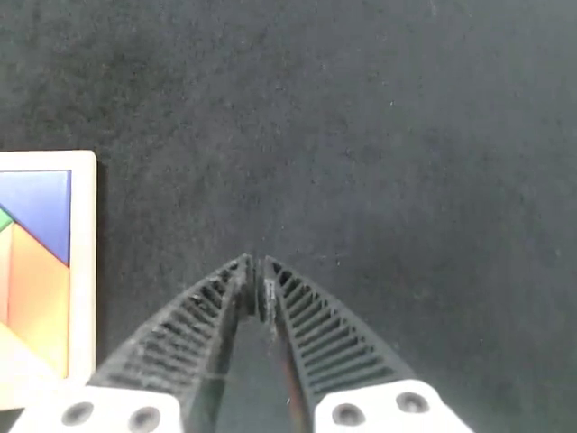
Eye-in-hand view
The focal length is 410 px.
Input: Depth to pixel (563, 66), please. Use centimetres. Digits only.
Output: 28.7
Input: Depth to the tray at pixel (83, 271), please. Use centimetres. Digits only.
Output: 20.1
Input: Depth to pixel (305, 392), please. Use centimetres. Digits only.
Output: 8.1
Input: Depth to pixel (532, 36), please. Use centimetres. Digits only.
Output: 28.9
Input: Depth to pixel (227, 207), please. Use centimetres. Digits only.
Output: 22.2
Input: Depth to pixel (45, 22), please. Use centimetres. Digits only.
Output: 23.3
